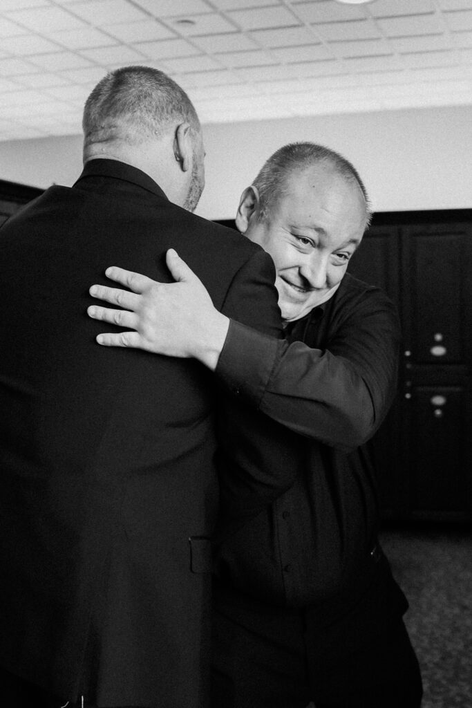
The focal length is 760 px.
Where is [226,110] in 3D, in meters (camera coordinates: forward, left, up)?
(6.10, 0.08, 1.95)

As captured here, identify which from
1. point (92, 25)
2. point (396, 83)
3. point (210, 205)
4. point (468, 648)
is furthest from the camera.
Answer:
point (210, 205)

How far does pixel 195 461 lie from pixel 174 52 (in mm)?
4228

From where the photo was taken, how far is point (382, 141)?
598 cm

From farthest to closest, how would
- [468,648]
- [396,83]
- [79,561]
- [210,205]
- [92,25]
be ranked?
[210,205] > [396,83] > [92,25] > [468,648] > [79,561]

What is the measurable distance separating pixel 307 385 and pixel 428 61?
14.7ft

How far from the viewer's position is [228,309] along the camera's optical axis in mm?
1104

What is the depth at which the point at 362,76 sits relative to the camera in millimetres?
5273

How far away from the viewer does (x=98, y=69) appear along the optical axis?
5.20 meters

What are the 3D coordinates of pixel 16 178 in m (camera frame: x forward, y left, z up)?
(7.29, 2.10, 1.67)

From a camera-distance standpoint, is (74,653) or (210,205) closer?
(74,653)

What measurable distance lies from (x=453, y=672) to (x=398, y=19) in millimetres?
3354

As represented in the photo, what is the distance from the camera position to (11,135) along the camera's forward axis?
7.11m

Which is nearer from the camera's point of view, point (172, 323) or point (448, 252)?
point (172, 323)

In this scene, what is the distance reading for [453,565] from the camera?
4.61 meters

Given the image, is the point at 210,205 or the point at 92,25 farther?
the point at 210,205

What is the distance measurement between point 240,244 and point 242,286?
0.06 meters

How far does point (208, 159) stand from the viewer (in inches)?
255

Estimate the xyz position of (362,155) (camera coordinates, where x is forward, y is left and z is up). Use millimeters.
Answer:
(6008, -994, 1562)

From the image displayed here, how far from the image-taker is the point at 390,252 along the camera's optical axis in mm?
5180

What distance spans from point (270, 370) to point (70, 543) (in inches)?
14.1

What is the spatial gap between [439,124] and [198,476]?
538 centimetres

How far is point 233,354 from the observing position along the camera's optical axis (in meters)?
1.06
